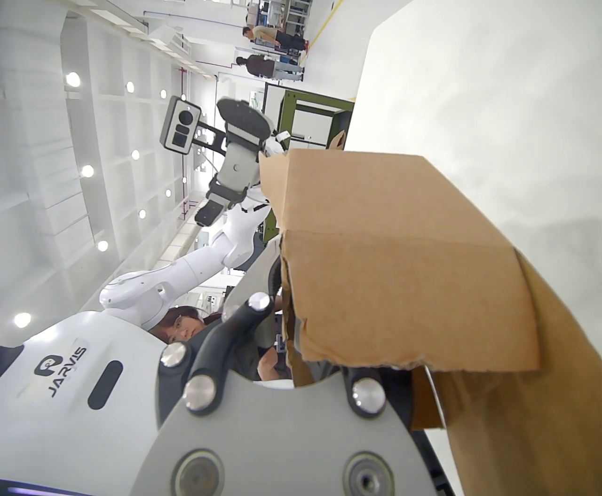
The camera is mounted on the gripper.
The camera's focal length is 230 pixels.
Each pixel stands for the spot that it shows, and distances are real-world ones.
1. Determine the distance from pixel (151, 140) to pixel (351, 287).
267.5 inches
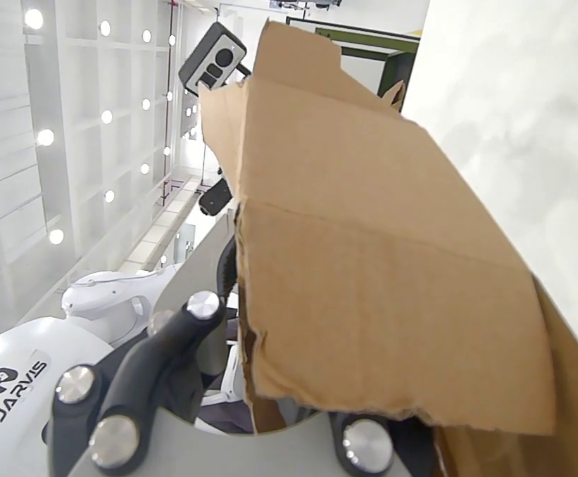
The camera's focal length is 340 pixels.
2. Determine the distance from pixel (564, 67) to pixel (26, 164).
206.4 inches
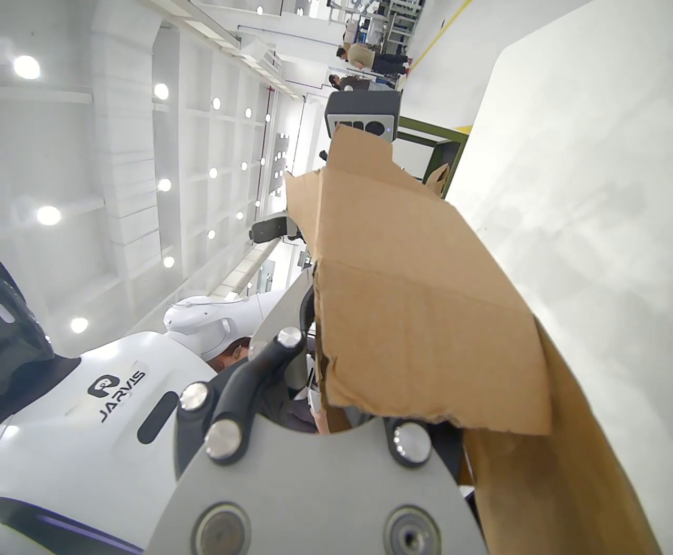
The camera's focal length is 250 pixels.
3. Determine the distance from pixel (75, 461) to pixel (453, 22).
157.4 inches
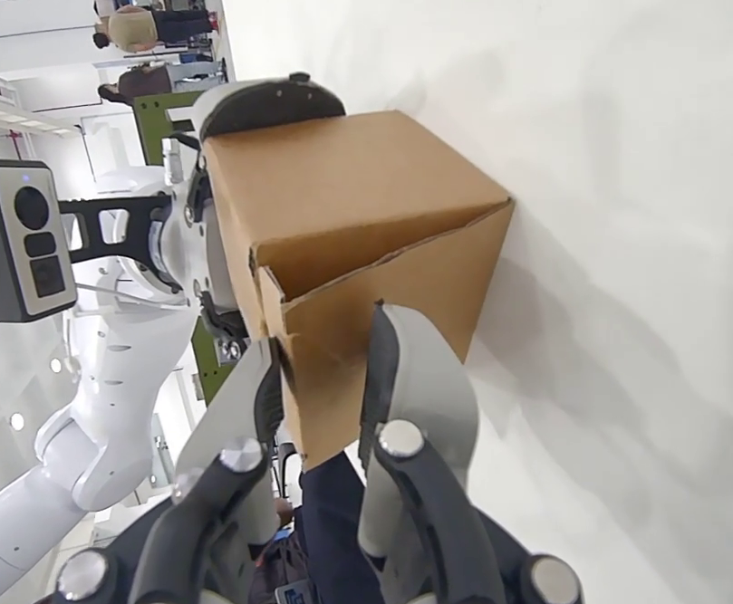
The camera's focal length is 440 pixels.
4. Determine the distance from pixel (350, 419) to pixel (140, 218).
8.0 inches
